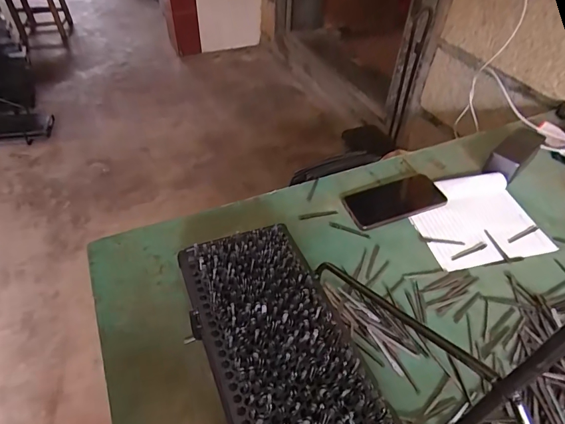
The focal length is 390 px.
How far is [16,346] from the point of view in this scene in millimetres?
1099

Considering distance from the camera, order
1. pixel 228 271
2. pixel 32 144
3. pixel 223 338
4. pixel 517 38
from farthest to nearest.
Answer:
pixel 32 144
pixel 517 38
pixel 228 271
pixel 223 338

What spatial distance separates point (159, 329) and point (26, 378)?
2.778 feet

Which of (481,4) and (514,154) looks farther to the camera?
(481,4)

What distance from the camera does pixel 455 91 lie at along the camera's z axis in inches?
48.93

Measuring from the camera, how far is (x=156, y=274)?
0.54m

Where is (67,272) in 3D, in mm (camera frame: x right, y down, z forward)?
(-706, 197, 1272)

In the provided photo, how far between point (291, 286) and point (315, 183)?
0.952ft

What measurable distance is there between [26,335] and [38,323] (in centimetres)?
4.2

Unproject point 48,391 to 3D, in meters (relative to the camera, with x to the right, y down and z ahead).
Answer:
(-0.625, 0.481, 1.036)

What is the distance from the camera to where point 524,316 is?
514 mm

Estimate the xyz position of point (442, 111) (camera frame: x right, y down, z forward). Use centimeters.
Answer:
(53.5, -33.7, 129.8)

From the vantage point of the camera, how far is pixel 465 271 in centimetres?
56.6

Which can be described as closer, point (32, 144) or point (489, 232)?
point (489, 232)

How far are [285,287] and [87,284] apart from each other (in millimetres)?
1026

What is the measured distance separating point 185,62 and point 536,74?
194.6cm

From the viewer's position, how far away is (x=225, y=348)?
394mm

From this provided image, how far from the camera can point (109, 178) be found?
1.56m

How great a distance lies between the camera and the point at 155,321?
0.49m

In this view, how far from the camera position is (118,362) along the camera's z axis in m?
0.45

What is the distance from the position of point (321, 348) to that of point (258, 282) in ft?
0.33

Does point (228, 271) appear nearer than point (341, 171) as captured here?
Yes

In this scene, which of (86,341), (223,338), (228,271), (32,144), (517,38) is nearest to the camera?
(223,338)
